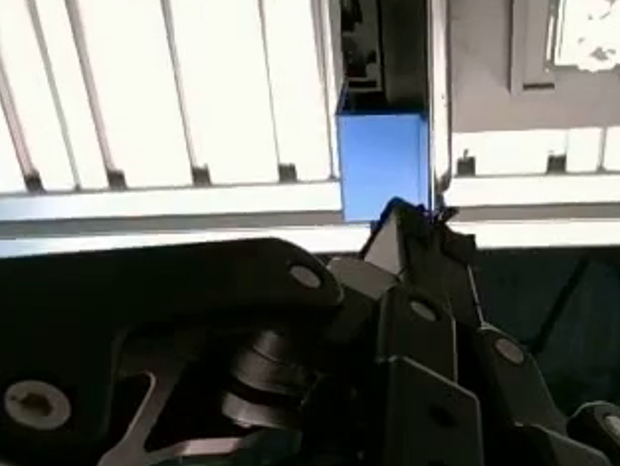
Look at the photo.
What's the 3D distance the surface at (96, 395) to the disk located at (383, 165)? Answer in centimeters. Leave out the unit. 11.6
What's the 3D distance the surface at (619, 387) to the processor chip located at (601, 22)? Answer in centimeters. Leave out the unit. 118.0
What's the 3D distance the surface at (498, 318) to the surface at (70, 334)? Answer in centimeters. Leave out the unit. 126.9
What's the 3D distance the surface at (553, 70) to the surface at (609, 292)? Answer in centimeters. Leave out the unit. 104.1
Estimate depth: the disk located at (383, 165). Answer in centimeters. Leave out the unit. 18.2
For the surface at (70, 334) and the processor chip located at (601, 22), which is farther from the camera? processor chip located at (601, 22)
